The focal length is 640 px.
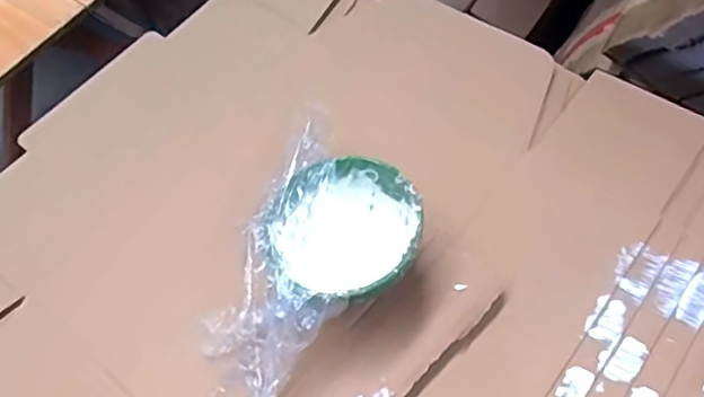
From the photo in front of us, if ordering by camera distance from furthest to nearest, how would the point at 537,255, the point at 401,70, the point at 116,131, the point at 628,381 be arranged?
the point at 401,70
the point at 116,131
the point at 537,255
the point at 628,381

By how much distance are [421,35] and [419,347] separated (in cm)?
38.8

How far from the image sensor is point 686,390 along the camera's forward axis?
20.12 inches

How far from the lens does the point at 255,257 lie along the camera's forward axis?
0.506 metres

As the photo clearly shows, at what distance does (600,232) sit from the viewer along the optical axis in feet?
1.898

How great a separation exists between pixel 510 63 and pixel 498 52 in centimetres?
2.3

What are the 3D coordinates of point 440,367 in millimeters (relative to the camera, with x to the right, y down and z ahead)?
(72, 138, 526)

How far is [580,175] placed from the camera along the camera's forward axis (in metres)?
0.615

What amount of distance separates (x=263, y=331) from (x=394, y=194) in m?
0.162

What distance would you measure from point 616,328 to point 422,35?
1.292ft

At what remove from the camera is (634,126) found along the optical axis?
2.125ft

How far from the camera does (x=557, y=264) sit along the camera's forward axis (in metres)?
0.563

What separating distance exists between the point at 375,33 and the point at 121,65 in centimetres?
29.1

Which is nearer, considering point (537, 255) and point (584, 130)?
point (537, 255)

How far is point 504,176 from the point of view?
0.622 metres

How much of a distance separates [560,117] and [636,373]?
0.875ft

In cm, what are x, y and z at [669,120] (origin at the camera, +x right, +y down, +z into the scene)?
(32.2, -8.0, 65.2)

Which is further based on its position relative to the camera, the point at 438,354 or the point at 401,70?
the point at 401,70

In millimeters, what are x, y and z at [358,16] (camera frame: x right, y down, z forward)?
(7, -219, 773)

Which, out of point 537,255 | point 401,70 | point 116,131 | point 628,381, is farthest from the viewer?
point 401,70

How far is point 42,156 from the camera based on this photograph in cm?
65.8

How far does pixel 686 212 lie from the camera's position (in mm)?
590
